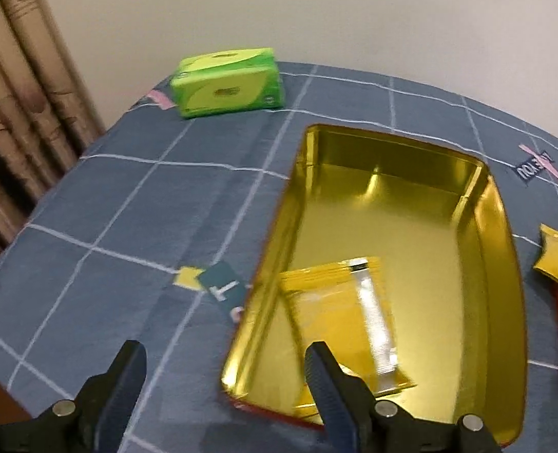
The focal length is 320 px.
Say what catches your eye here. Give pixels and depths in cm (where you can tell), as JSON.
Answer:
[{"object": "green tissue pack", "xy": [230, 81], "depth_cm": 35.2}, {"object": "yellow snack packet", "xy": [343, 317], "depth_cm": 18.5}, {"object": "gold-lined toffee tin", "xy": [497, 266]}]

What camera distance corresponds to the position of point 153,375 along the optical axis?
7.00 inches

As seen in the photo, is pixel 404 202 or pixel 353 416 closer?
pixel 353 416

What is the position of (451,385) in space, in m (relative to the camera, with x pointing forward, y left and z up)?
(0.170, -0.122, -0.100)

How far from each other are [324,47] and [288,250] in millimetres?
399

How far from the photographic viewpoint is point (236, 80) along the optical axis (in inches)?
13.81

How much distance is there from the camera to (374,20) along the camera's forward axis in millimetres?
403

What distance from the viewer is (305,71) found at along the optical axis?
0.469 meters

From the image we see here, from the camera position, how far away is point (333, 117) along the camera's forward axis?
369mm

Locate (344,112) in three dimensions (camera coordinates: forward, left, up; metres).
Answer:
(0.378, -0.086, 0.145)

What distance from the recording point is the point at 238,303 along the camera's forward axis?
0.697 feet

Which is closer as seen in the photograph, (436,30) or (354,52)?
(436,30)

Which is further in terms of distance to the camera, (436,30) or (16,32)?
(16,32)

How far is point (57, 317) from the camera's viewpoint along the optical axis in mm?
206

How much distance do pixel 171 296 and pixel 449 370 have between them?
209 millimetres

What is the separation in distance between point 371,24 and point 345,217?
35.9 cm

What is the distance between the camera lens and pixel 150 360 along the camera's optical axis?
185 millimetres

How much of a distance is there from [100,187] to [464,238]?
0.371 m
